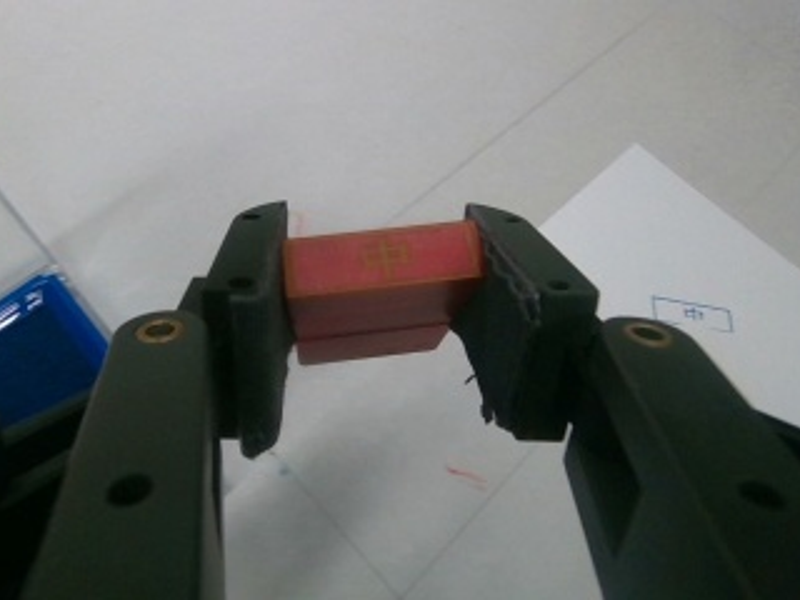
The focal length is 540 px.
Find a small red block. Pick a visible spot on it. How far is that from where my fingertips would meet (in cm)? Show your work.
Where the fingertips would meet: at (361, 276), depth ≈ 10.8 cm
Small red block: at (378, 283), depth ≈ 9.7 cm
Ahead = object depth - fingertip depth = 9.7 - 10.8 = -1.1 cm
Right of the fingertips ≈ 0.3 cm
Down from the fingertips ≈ 0.2 cm
Distance = √(ahead² + right² + down²) = √((-1.1)² + 0.3² + 0.2²) = 1.2 cm
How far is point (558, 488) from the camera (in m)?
0.173
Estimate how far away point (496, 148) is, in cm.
22.8
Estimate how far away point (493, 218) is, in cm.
10.4
